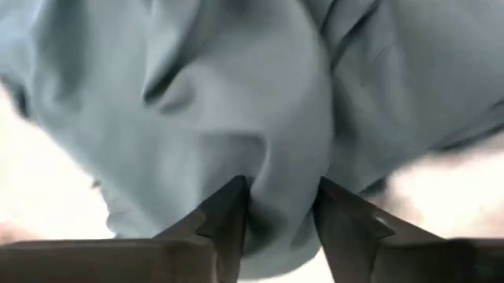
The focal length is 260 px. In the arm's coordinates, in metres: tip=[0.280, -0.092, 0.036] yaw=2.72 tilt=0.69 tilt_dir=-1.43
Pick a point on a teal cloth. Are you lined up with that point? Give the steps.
Teal cloth: at (235, 118)
Where the gripper would land if it went straight down: (277, 188)
Gap right in the picture ≈ -0.009 m
Gap up in the picture ≈ 0.025 m
Picture right, in the arm's axes = (cos(yaw), sin(yaw)) = (cos(2.72), sin(2.72)) = (-0.912, 0.409)
Picture up, in the arm's axes = (-sin(yaw), cos(yaw)) = (-0.409, -0.912)
Move = gap right × picture right + gap up × picture up = -0.009 × (-0.912, 0.409) + 0.025 × (-0.409, -0.912) = (-0.002, -0.026) m
New position = tip + move = (0.280, -0.092) + (-0.002, -0.026) = (0.278, -0.118) m
Distance to move = √((-0.002)² + (-0.026)²) = 0.026 m
Lined up (within 0.02 m)? 0.026 ≥ 0.02, so no
